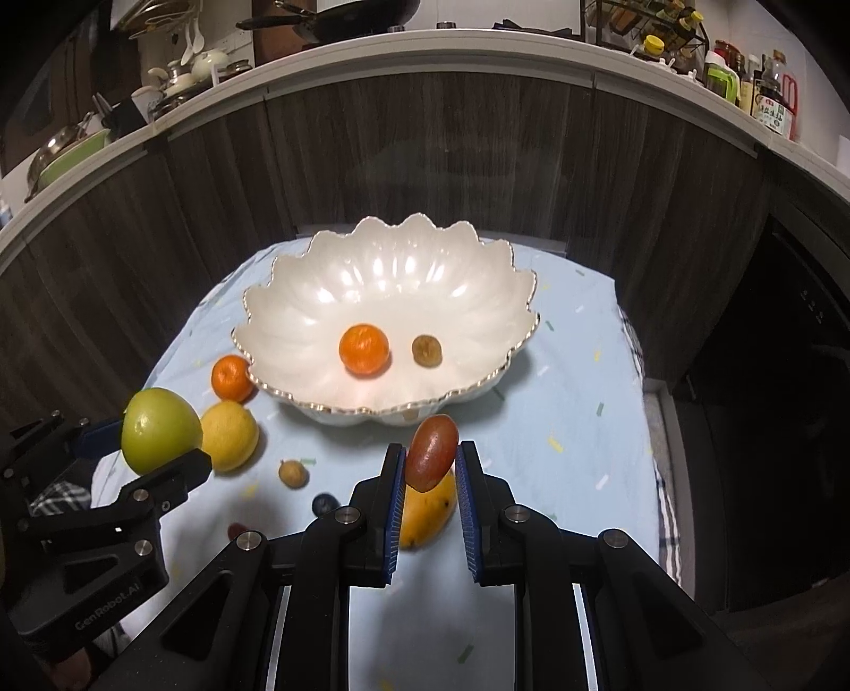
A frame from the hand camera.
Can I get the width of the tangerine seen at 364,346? 46 millimetres
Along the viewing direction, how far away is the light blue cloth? 255 millimetres
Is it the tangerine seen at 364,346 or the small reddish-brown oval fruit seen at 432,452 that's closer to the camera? the small reddish-brown oval fruit
